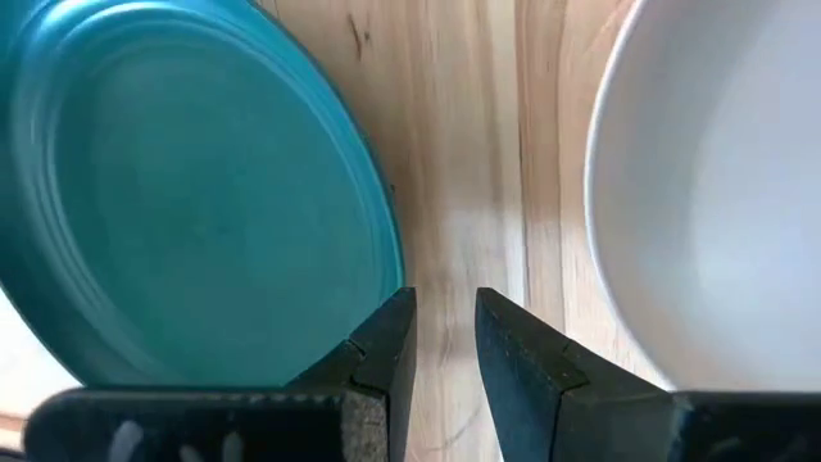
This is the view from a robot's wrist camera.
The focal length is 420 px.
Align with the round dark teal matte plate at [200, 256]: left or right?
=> Left
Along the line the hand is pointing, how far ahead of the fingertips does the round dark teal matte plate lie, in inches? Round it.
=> 3 in
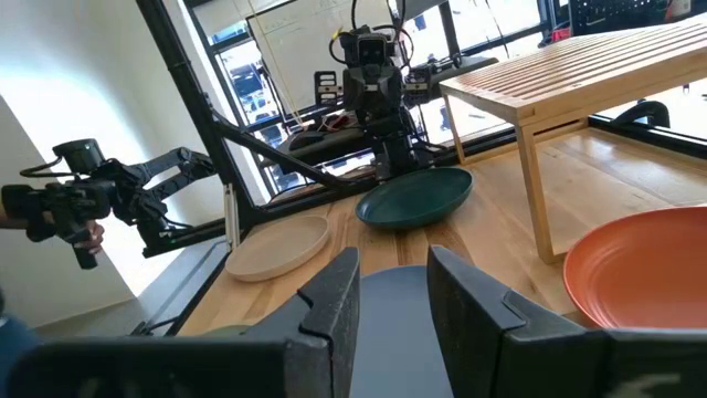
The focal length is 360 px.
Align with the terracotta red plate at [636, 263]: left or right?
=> Right
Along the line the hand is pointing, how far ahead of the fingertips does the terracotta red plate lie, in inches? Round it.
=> 7 in
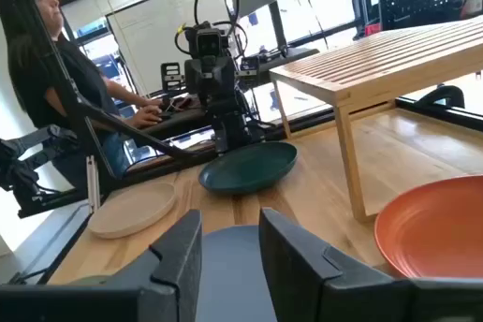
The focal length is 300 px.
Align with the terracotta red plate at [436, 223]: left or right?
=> Right
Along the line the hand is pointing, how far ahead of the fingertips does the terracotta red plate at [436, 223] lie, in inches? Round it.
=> 7 in
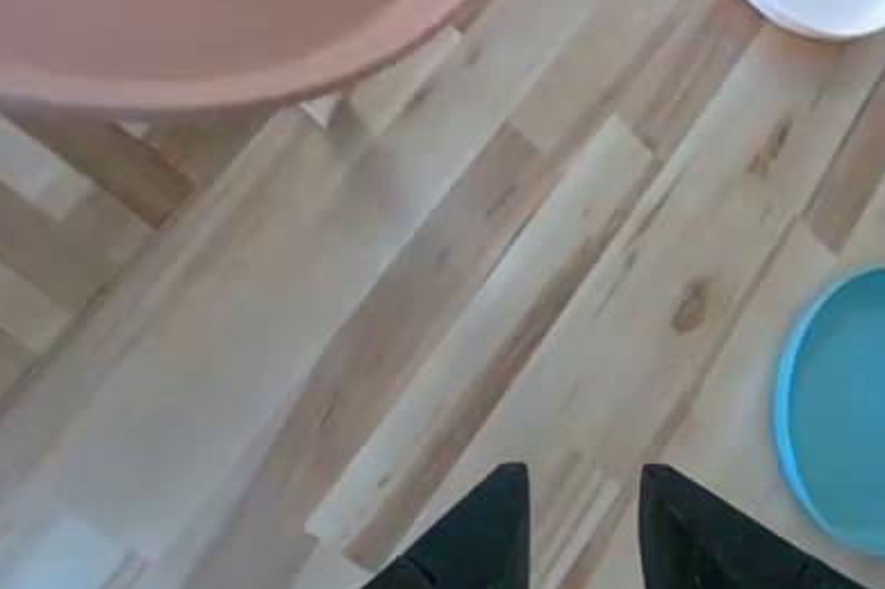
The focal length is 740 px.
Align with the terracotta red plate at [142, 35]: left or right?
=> Left
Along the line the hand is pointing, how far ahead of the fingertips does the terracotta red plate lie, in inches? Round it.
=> 2 in
